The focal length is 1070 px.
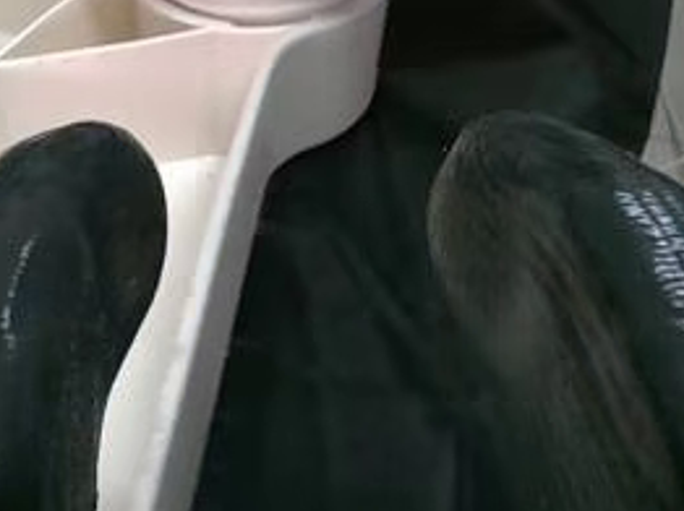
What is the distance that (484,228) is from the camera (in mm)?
91

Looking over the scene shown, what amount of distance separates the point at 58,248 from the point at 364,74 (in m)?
0.171

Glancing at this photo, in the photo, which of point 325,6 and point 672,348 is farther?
point 325,6

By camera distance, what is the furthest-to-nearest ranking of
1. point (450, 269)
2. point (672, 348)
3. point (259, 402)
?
point (259, 402) → point (450, 269) → point (672, 348)

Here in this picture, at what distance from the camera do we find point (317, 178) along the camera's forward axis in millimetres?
244

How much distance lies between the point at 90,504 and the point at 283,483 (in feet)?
0.417

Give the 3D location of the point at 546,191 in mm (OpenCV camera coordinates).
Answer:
(15, -5, 81)

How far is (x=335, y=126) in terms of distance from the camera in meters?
0.241

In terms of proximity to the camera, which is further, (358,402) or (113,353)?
(358,402)

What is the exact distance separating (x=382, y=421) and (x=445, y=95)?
90 millimetres

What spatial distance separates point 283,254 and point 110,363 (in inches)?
5.86

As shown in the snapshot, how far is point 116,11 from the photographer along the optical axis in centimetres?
22.8

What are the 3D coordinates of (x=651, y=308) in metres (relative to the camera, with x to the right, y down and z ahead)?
(0.019, 0.003, 0.069)

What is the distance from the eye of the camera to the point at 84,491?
7.2cm

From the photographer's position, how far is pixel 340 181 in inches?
9.65

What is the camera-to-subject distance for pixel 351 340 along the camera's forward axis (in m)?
0.221

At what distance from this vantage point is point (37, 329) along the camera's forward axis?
0.217 feet

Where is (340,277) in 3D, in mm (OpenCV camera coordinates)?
(-1, 4, 231)

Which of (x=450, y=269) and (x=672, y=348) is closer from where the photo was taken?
(x=672, y=348)

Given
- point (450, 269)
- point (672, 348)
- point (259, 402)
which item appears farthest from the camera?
point (259, 402)

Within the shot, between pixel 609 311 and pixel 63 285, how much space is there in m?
0.036

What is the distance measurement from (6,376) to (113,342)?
0.070 feet

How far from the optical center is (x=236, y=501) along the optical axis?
194 millimetres
